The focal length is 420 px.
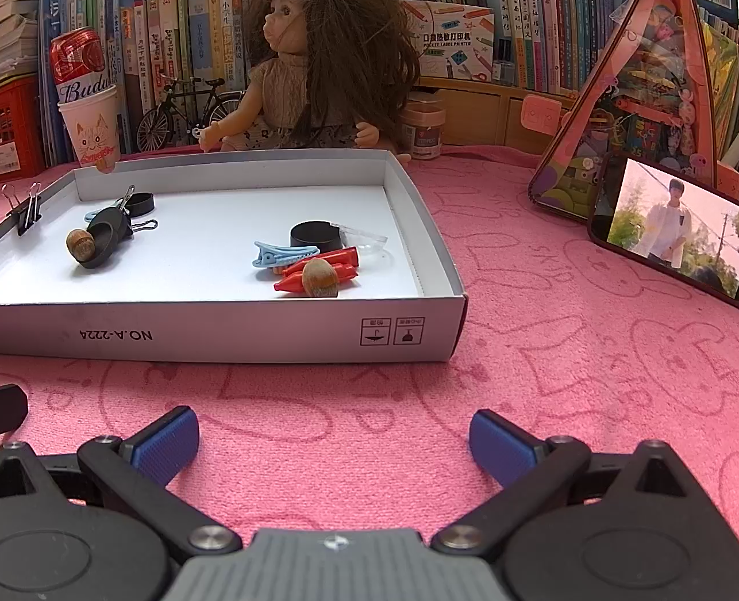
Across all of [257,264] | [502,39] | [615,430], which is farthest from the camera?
[502,39]

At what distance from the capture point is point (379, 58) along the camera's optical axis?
34.5 centimetres

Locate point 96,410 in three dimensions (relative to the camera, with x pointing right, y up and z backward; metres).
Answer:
(-0.113, -0.045, -0.148)

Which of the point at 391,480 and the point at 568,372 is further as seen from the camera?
the point at 568,372

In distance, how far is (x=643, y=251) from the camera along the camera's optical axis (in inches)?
11.36

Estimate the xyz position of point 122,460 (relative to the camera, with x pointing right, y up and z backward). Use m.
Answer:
(-0.049, -0.032, -0.072)

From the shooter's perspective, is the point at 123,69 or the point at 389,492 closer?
the point at 389,492

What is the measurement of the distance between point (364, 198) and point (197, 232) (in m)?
0.133

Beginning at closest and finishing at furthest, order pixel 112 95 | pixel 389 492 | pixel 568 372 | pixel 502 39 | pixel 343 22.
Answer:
1. pixel 389 492
2. pixel 568 372
3. pixel 343 22
4. pixel 112 95
5. pixel 502 39

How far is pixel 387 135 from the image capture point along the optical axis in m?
0.387

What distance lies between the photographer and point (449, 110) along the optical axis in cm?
46.5

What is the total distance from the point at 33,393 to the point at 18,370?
2.3 cm

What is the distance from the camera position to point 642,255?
0.949 ft

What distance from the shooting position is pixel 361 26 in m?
0.326

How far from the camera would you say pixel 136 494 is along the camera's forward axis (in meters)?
0.063

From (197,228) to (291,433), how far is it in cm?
18.8

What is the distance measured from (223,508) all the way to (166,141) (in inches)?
18.97

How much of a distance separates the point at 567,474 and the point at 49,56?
577 mm

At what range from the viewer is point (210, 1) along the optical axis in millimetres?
416

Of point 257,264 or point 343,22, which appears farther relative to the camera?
point 343,22

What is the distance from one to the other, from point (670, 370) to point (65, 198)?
1.542 feet

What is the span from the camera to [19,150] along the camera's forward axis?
41.8 centimetres

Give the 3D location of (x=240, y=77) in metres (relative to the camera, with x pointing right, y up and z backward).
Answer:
(-0.156, 0.281, -0.468)
